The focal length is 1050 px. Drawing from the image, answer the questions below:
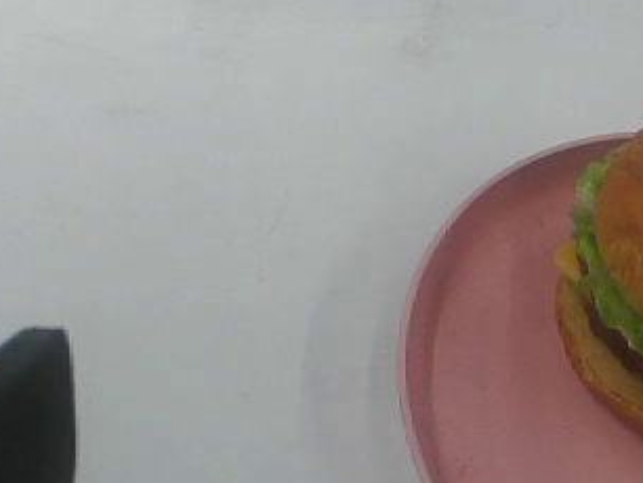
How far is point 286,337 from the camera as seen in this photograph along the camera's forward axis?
0.405m

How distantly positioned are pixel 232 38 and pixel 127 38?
0.169 ft

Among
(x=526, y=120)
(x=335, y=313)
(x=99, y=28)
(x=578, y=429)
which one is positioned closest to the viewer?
(x=578, y=429)

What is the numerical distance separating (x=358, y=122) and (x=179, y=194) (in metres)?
0.085

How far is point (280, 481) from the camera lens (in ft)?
1.221

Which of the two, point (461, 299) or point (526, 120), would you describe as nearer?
point (461, 299)

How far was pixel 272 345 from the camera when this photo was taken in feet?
1.325

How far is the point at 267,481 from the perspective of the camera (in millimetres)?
373

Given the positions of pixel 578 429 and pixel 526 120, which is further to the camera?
pixel 526 120

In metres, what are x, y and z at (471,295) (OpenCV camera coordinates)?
(0.057, 0.020, 0.403)

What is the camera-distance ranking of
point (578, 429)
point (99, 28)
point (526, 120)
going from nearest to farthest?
point (578, 429), point (526, 120), point (99, 28)

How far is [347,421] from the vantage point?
0.383 m

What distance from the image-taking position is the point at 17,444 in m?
0.104

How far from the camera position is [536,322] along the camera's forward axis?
396 mm

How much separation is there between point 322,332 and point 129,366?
73 millimetres

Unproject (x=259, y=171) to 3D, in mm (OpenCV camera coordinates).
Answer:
(-27, -31, 455)

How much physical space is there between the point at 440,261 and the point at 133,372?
4.77 inches

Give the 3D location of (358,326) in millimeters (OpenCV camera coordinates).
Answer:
(14, 32, 406)

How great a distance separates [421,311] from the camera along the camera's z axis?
0.388 m

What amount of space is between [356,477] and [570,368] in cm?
8.7

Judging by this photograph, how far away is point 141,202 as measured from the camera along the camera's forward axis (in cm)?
44.9

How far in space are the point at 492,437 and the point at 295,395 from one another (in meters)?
0.072
